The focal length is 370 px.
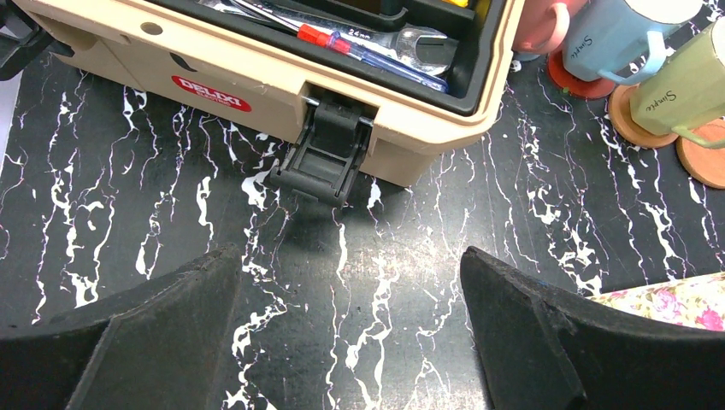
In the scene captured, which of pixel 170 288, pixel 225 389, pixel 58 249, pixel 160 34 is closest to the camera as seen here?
pixel 170 288

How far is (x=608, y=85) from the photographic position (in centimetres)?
44.5

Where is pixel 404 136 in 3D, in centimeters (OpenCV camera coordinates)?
(3.0, -4.4, 22.6)

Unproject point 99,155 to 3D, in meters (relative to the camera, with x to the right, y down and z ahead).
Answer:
(-0.270, -0.057, 0.385)

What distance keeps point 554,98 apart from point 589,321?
44.2 centimetres

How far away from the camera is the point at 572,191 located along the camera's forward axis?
0.410 metres

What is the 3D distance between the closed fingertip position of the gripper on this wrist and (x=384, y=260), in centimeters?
23.2

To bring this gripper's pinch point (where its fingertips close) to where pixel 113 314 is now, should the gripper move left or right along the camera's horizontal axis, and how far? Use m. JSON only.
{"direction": "left", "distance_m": 0.049}

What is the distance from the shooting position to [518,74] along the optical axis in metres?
0.447

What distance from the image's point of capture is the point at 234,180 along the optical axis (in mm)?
388

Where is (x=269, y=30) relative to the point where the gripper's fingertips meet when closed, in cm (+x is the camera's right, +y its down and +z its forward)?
(-5.4, -13.5, 9.2)

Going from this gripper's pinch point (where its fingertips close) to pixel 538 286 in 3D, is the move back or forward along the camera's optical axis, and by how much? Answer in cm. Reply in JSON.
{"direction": "back", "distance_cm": 4.9}

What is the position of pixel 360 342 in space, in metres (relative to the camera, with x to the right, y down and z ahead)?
(0.004, 0.129, 0.355)

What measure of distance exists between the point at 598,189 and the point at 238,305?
40.7cm

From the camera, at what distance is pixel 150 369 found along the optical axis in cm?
8.3

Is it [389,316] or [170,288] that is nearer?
[170,288]

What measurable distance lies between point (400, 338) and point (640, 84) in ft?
1.262

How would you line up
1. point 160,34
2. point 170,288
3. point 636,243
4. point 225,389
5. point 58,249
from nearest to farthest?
point 170,288, point 160,34, point 225,389, point 58,249, point 636,243

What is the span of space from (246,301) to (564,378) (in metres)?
0.323

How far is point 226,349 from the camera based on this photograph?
0.345m

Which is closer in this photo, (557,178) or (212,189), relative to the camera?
(212,189)

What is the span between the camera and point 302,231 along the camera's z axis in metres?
0.379

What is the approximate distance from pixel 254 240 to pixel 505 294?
30.5cm

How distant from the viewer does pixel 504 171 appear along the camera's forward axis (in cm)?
41.2

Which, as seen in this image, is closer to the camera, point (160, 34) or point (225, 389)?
point (160, 34)

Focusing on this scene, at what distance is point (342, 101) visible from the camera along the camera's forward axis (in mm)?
244

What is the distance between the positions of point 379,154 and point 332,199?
0.107 metres
